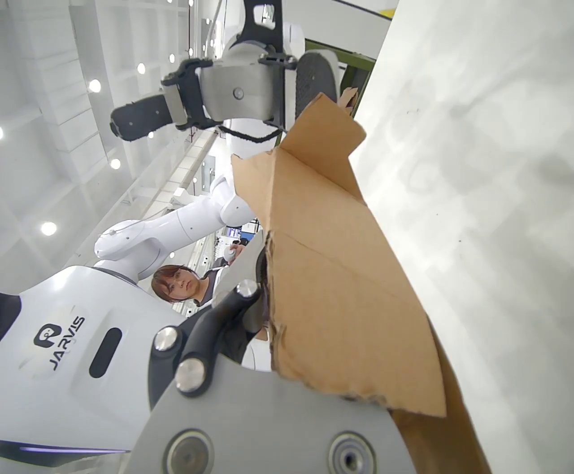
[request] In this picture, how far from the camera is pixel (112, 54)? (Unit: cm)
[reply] Approximately 397.6 centimeters.
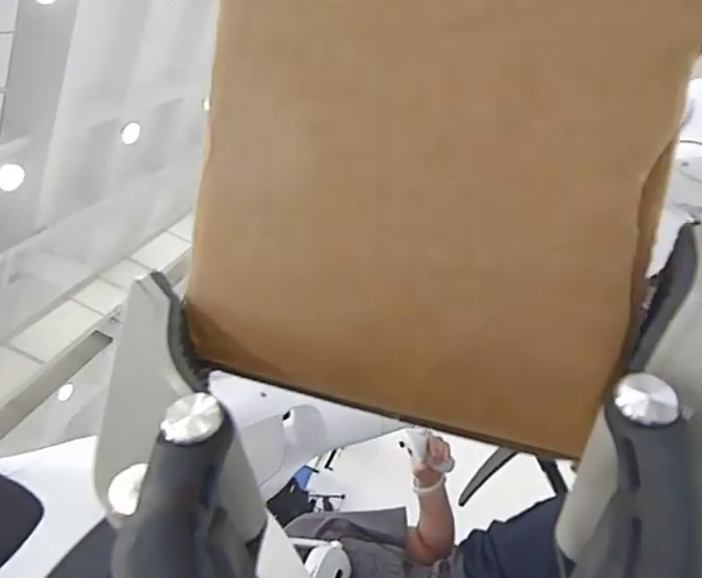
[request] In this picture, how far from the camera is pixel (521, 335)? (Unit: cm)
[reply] Approximately 10.3 centimeters.
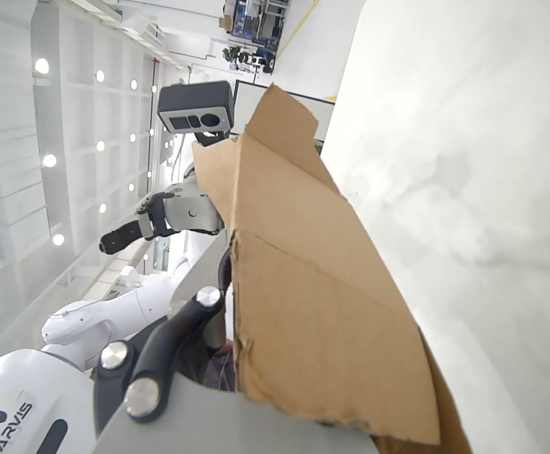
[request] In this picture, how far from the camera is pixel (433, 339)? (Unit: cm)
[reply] Approximately 24.9 centimeters.
